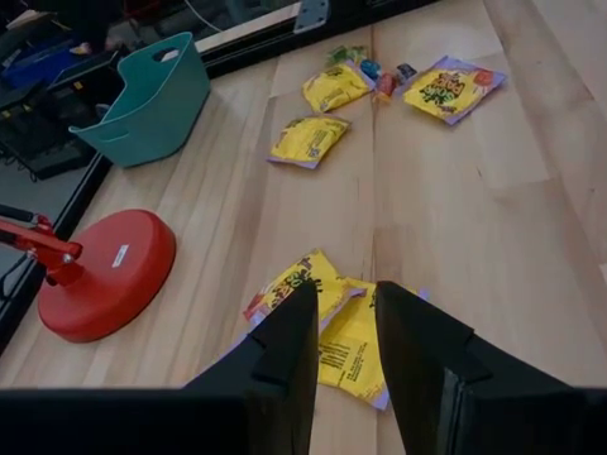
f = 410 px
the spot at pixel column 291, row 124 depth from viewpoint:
0.457 m
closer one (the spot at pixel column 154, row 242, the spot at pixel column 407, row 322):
the spot at pixel column 407, row 322
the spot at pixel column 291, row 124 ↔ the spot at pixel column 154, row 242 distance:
0.193 m
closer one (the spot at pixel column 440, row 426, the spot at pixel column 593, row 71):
the spot at pixel column 440, row 426
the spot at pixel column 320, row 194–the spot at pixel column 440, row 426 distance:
0.325 m
